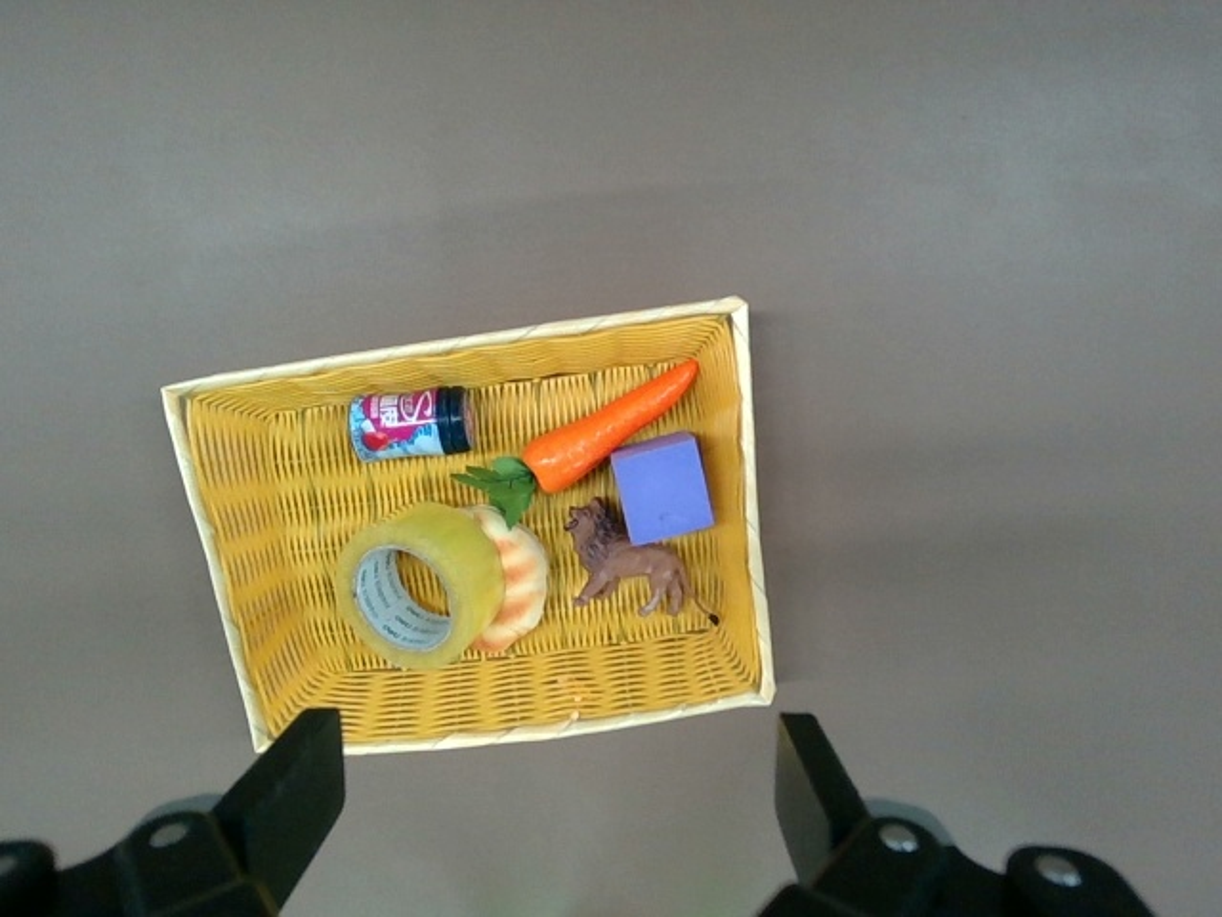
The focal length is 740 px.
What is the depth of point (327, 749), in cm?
14.3
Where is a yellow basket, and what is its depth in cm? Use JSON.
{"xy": [281, 491], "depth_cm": 56.3}
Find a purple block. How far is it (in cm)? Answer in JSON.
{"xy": [659, 472], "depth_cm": 50.5}
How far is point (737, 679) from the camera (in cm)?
54.6
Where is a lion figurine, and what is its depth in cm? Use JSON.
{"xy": [604, 549], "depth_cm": 54.5}
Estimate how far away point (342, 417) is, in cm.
55.1
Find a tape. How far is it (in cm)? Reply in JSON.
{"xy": [409, 635], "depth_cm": 54.1}
